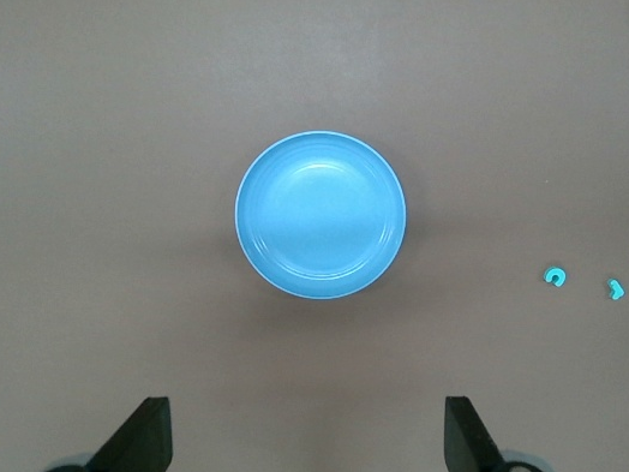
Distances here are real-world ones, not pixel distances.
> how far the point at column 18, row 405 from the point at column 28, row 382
0.037 m
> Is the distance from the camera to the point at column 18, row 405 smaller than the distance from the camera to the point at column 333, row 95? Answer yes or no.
no
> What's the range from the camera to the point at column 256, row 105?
0.536 m
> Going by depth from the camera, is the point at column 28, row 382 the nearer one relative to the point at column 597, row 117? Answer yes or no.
no
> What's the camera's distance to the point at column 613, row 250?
0.563 m
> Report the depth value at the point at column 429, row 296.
0.581 m
